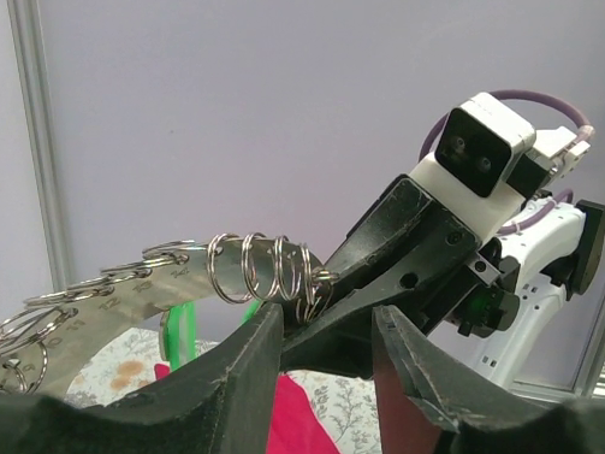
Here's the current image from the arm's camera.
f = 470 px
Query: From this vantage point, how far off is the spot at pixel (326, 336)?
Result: around 21.2 cm
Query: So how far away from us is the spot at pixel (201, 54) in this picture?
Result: around 79.0 cm
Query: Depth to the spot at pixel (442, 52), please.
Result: around 69.7 cm
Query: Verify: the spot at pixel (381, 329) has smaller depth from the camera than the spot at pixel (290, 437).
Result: yes
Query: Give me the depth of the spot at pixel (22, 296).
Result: around 90.9 cm
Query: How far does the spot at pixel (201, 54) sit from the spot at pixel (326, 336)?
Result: around 68.7 cm
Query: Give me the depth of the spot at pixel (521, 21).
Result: around 65.8 cm
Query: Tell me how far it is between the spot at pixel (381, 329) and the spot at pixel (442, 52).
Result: around 67.0 cm
